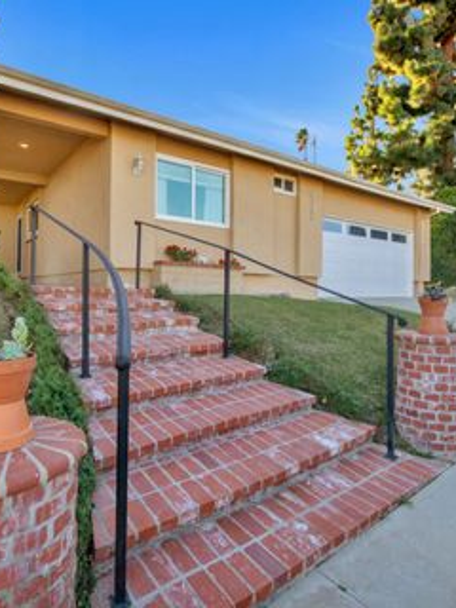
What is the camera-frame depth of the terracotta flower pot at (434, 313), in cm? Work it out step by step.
Edge pixels: (432, 297), (432, 335)
Physical size parallel to the image plane ≈ 29.1 cm
Size in the image = 335 - 297 = 38 px
Focal length ≈ 400 px
Depth = focal length · physical size / size in the image = 400 · 29.1 / 38 = 306.3 cm
